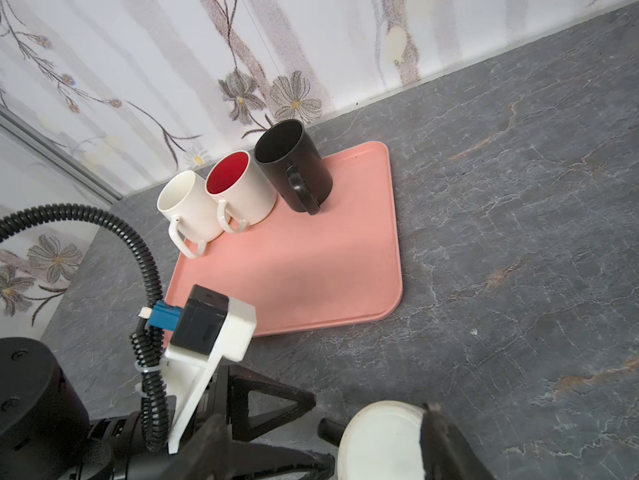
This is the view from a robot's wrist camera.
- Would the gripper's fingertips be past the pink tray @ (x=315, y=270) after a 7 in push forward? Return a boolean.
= false
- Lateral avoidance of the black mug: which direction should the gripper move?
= right
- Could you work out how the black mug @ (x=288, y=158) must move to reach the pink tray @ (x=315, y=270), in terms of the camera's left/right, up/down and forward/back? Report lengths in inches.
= 1.3 to the right / 5.3 down / 0.5 forward
